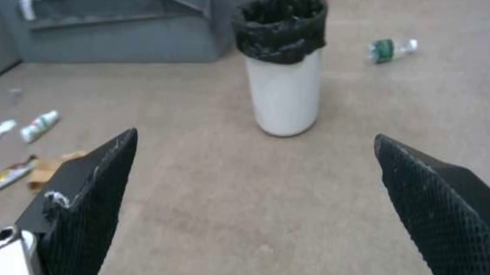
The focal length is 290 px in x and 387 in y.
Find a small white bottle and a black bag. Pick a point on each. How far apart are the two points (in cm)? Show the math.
Small white bottle: at (29, 134), depth ≈ 110.6 cm
Black bag: at (280, 29), depth ≈ 69.7 cm
Difference across the image ≈ 91.5 cm
Depth difference = 110.6 − 69.7 = 40.9 cm
Total distance = √(difference across the image² + depth difference²) = √(91.5² + 40.9²) = 100.2 cm
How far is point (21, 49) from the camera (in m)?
1.789
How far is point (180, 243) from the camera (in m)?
0.649
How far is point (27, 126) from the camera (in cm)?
111.0
